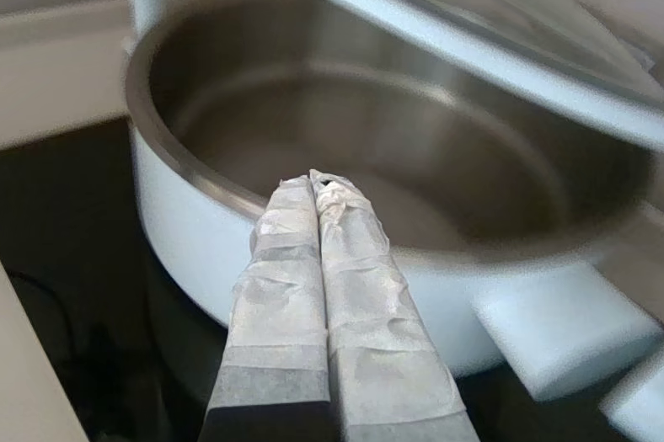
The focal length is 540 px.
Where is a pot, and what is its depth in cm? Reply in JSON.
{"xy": [278, 89], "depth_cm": 45.8}
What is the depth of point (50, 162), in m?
0.414
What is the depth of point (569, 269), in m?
0.251
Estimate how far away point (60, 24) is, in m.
0.566
